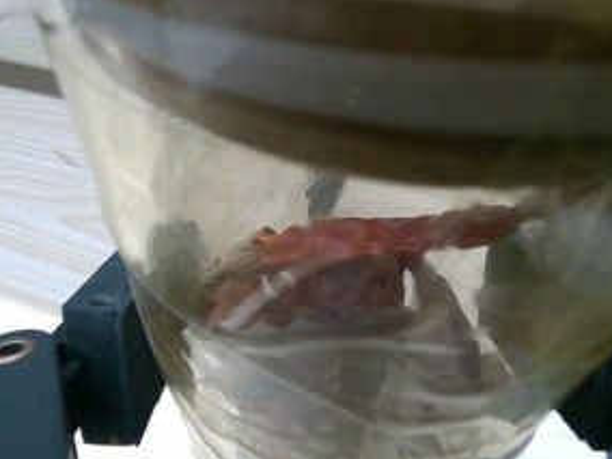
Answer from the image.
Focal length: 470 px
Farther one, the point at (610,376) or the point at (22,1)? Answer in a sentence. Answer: I'd go with the point at (22,1).
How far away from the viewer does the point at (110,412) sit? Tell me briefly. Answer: Approximately 7.2 cm.
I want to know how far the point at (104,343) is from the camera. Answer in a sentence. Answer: It's 7.0 cm away.
